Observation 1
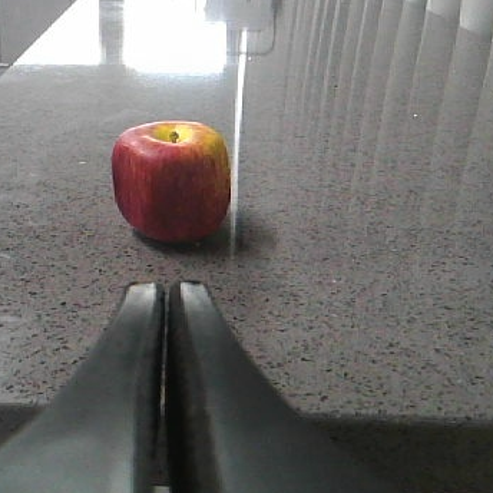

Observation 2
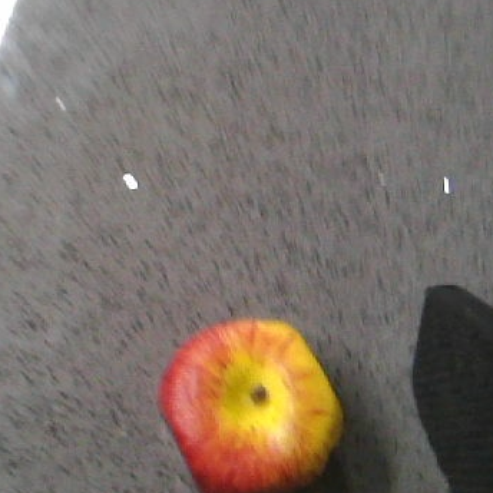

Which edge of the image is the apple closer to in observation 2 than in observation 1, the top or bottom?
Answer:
Bottom.
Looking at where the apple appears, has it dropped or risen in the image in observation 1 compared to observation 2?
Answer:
Risen.
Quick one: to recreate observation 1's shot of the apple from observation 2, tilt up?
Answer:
No.
